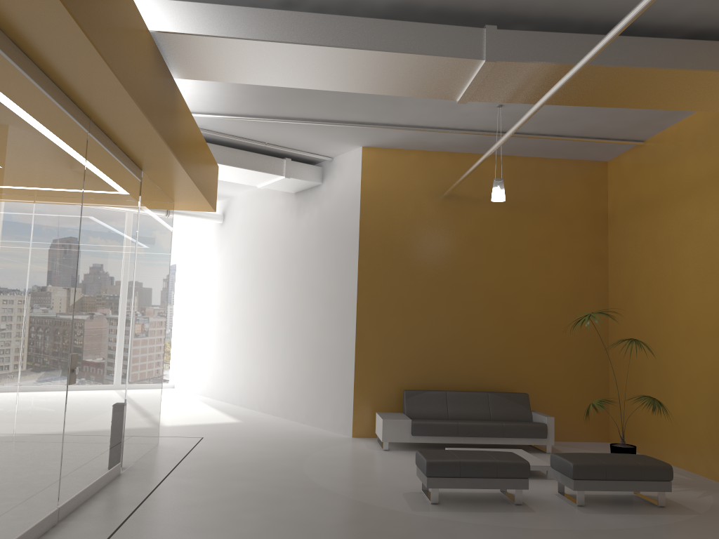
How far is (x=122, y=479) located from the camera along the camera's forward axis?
635 centimetres

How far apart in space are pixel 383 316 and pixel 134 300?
13.0 ft

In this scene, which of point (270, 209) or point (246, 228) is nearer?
point (270, 209)

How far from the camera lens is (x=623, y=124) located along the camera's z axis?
843 cm

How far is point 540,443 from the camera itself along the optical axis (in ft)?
28.1

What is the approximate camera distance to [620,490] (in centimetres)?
594

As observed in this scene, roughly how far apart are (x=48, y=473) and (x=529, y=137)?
7264mm

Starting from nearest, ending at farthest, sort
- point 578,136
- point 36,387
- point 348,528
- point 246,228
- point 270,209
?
point 36,387 < point 348,528 < point 578,136 < point 270,209 < point 246,228

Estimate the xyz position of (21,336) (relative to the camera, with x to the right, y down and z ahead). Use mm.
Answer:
(-2253, 447, 4149)

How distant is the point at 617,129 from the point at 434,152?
8.91 feet

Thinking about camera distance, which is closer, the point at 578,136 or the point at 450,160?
the point at 578,136

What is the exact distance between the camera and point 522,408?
30.2 feet

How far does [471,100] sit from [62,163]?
3943 mm

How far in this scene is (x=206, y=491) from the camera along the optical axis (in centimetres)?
600

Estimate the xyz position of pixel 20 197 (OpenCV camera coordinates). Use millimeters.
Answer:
(-2205, -468, 4052)

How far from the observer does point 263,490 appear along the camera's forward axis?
612 centimetres

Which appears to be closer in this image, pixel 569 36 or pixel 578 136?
pixel 569 36

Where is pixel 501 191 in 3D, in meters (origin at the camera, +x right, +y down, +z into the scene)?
(1.76, -0.96, 7.72)

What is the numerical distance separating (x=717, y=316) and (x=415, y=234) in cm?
429

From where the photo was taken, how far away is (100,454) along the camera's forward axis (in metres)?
5.93

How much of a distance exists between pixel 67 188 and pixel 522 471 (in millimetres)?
4690

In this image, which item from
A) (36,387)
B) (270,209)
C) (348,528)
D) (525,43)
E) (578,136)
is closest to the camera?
(36,387)

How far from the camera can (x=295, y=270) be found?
11260mm
